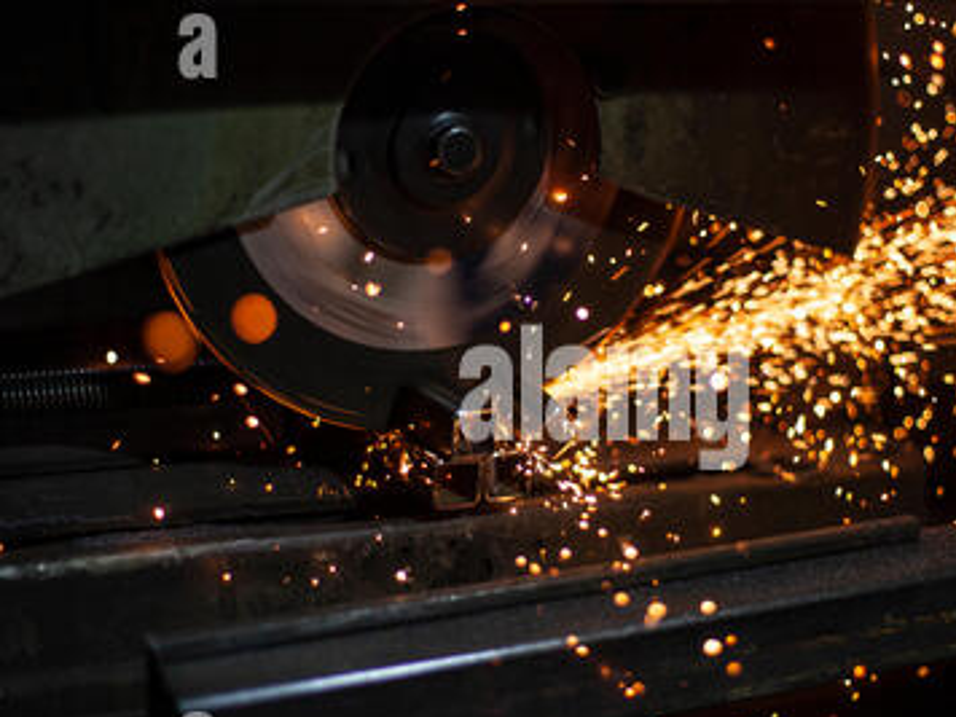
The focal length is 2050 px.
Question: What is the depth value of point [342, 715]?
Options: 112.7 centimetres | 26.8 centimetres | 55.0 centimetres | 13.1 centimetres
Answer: 112.7 centimetres

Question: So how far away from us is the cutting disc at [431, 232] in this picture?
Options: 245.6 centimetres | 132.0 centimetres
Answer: 132.0 centimetres

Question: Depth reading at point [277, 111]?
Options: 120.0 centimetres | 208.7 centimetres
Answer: 120.0 centimetres

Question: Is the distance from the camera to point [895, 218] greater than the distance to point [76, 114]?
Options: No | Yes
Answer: Yes

